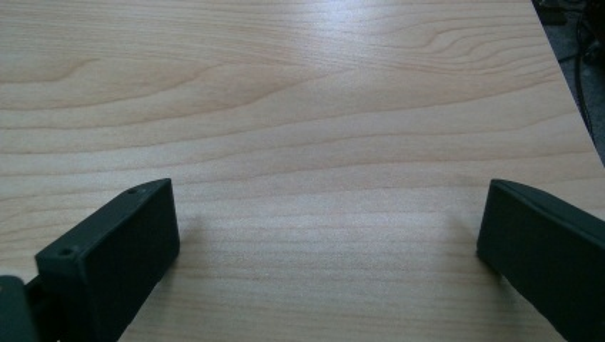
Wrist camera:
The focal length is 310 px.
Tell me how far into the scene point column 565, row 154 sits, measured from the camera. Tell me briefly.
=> Around 11.1 cm.
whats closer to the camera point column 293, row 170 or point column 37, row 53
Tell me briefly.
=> Point column 293, row 170.
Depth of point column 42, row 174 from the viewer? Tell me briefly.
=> That's 10.7 cm.
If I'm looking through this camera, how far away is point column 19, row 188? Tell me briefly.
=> It's roughly 10.5 cm from the lens.
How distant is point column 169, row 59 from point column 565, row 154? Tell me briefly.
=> It's about 15.9 cm.
